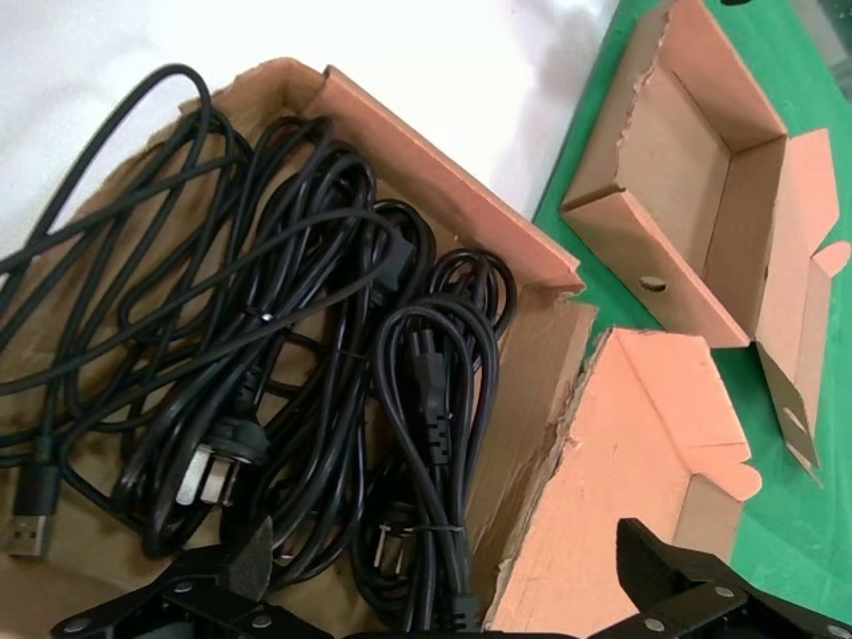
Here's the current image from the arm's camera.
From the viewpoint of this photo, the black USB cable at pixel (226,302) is 0.226 m away.
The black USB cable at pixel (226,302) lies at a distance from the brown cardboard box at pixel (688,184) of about 0.432 m.
